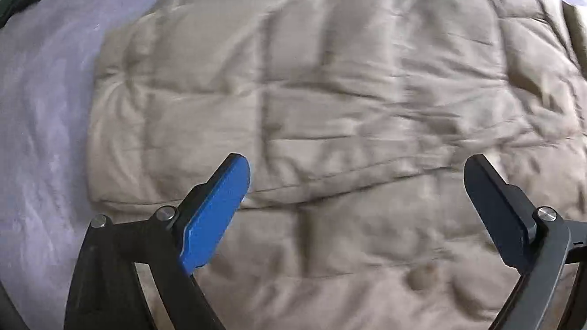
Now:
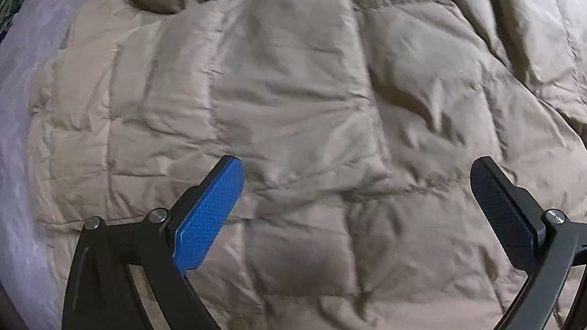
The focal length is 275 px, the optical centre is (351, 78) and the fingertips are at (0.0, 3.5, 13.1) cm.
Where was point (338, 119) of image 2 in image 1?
[499, 90]
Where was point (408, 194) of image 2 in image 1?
[537, 146]
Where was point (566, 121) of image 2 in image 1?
out of view
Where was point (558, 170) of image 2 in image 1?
out of view
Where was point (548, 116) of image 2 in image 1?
out of view
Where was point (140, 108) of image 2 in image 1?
[320, 71]
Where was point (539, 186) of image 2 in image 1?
out of view
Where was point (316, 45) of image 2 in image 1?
[477, 38]
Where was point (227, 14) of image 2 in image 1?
[399, 2]
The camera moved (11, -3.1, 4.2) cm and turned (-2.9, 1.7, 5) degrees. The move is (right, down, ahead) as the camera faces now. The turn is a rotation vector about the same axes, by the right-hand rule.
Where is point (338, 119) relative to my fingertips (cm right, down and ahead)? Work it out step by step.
In image 1: (499, 90)
Lens distortion: too large to triangulate
Depth ≈ 13.9 cm
Right of the camera = (x - centre x) × depth / focal length = (338 - 351) × 13.9 / 275 = -0.7 cm
Down from the camera = (y - centre y) × depth / focal length = (119 - 78) × 13.9 / 275 = 2.1 cm
From the fingertips = (right, down, depth) - fingertips = (-0.7, 2.1, 13.9) - (0.0, 3.5, 13.1) = (-0.7, -1.4, 0.8) cm
Between the fingers? maybe
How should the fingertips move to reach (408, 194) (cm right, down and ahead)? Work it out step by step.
In image 1: (537, 146)
Lens distortion: too large to triangulate
Depth ≈ 13.6 cm
Right of the camera ≈ 3.1 cm
Down from the camera ≈ 6.2 cm
From the fingertips = (right, down, depth) - fingertips = (3.1, 6.2, 13.6) - (0.0, 3.5, 13.1) = (3.1, 2.7, 0.5) cm
Between the fingers? no
